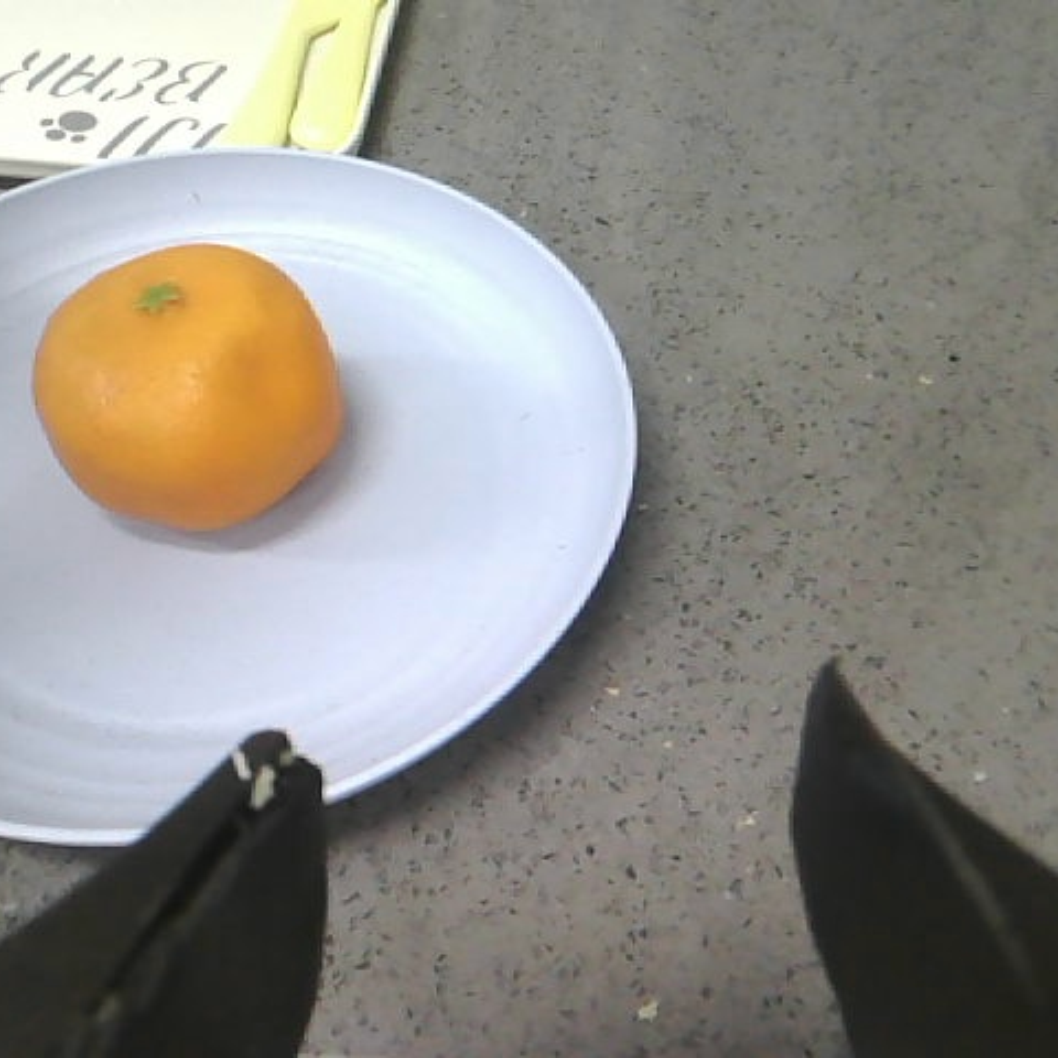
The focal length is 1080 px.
Query: In the real world, how wide is the orange in millimeters?
Result: around 71 mm
Query: Let me check the distance from the orange seen at x=188, y=391 to the plate seen at x=49, y=662. In millimeters, please.
Result: around 79 mm
